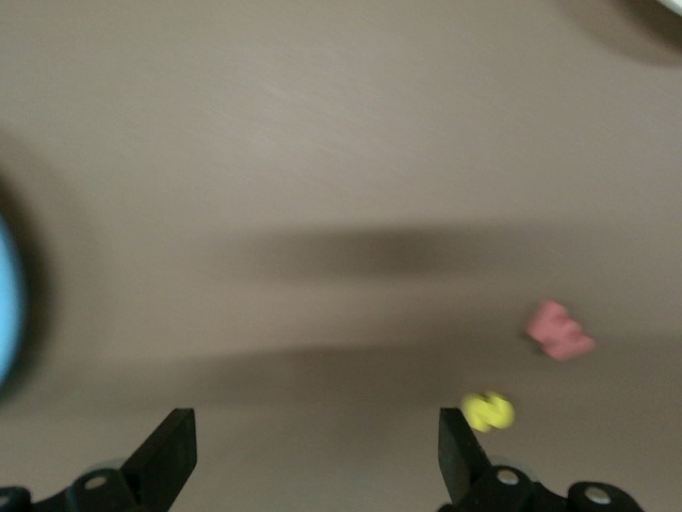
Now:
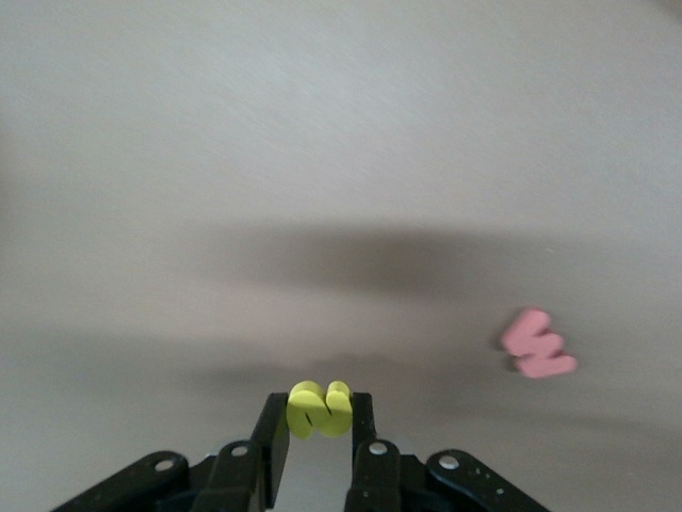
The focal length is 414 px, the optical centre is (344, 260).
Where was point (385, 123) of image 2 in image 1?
[406, 166]
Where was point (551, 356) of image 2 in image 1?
[573, 340]
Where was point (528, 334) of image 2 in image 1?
[548, 323]
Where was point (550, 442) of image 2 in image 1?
[582, 412]
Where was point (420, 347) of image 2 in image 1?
[459, 346]
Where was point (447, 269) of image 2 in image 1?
[473, 278]
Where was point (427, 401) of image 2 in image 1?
[472, 392]
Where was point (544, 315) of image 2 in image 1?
[560, 305]
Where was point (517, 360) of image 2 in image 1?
[543, 346]
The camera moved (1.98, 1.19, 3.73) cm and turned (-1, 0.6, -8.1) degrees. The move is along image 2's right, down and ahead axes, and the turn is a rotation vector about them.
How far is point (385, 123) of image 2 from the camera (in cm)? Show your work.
Match in image 1: (406, 166)
Lens distortion: small
With the camera's turn undone = (406, 166) rotated by (1, -0.6, 8.1) degrees = (415, 168)
Disparity in y = 168 - 123 = 45 px
Pixels from centre = 168 - 260 = -92 px
Depth = (focal length * move down - pixels from centre * move ahead) / disparity = (414 * 1.19 - (-92) * 3.73) / 45 = (492.66 - (-343.16)) / 45 = 835.82 / 45 = 18.6 cm
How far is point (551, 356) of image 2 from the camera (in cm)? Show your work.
Match in image 1: (573, 340)
Lens distortion: small
With the camera's turn undone = (573, 340) rotated by (1, -0.6, 8.1) degrees = (554, 363)
Disparity in y = 363 - 356 = 7 px, too small to triangulate
Depth by eye: about 20.2 cm
